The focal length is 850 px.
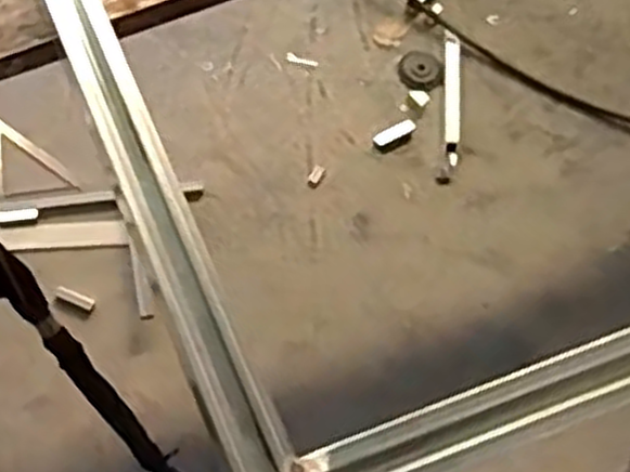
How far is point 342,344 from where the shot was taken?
1582 millimetres

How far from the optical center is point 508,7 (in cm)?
192.0

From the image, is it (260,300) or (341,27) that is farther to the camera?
(341,27)

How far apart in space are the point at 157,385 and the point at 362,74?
2.552ft

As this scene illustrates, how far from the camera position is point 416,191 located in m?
1.745

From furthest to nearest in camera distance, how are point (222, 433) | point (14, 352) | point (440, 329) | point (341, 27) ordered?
point (341, 27) → point (440, 329) → point (14, 352) → point (222, 433)

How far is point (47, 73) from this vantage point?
5.298ft

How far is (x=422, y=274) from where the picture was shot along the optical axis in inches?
65.82

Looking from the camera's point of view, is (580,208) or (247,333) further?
(580,208)

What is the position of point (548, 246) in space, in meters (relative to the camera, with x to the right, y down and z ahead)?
(0.412, 0.016, 1.703)

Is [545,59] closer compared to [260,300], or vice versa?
[260,300]

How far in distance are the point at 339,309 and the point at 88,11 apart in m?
0.820

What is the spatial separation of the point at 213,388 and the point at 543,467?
94.9 centimetres

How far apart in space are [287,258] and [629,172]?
2.283 ft

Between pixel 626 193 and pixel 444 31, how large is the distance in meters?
0.473

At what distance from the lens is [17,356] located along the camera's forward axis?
4.890 ft

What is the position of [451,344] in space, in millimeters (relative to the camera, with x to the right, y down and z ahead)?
(235, 196, 1647)

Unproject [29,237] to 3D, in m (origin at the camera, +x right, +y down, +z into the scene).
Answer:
(-0.537, 0.006, 1.540)

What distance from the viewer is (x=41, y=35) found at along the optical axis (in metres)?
1.000

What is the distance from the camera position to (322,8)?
6.108 ft

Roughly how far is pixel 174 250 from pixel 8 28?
390 millimetres

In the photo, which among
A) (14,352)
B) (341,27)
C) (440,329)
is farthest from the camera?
(341,27)

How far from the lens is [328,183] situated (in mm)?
1714
